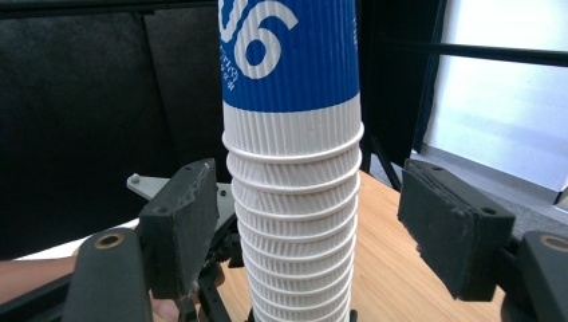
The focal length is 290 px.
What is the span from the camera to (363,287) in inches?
16.17

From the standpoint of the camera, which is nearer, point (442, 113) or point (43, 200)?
point (43, 200)

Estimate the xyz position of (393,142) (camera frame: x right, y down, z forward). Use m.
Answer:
(0.612, -0.098, 1.622)

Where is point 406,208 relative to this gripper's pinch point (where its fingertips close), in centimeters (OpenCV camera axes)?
(3.2, 0.9, -1.6)

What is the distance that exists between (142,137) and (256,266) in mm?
1168

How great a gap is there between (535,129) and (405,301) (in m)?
1.523

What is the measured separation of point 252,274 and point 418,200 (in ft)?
0.384

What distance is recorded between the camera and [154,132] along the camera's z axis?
47.25 inches

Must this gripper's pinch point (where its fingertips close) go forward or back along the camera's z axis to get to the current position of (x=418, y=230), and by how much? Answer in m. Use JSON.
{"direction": "back", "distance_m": 0.022}

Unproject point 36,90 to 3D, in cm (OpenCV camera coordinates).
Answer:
(-79.6, -22.5, 93.3)

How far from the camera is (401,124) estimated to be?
1.542 meters

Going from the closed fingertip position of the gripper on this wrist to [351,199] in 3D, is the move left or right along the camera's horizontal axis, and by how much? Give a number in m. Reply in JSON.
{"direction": "right", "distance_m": 0.027}

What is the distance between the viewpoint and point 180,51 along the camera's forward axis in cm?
113.5

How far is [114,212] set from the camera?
1.228 meters

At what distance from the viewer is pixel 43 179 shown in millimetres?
1037

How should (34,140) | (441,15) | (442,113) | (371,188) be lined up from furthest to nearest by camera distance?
(442,113), (441,15), (34,140), (371,188)

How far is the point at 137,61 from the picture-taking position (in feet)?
3.518

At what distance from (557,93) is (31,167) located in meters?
2.161

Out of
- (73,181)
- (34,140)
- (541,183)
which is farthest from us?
(541,183)

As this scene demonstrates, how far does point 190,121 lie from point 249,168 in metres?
1.204

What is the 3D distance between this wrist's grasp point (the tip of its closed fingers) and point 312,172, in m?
0.022

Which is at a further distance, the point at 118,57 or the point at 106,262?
the point at 118,57

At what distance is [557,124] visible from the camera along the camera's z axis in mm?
1341

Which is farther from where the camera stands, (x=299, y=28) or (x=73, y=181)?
(x=73, y=181)

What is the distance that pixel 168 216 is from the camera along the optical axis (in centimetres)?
6.7

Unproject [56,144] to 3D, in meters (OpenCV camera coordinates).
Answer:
(-0.798, -0.057, 1.018)

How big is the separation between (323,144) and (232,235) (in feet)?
0.533
